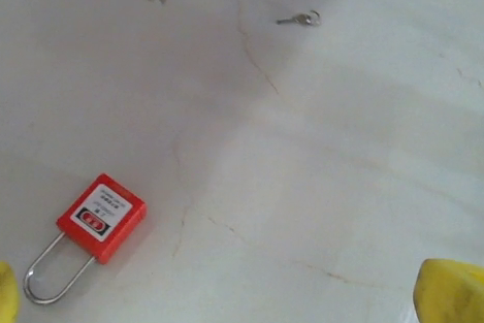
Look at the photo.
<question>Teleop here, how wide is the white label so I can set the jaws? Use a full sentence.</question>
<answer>The width across the white label works out to 3.0 centimeters.</answer>
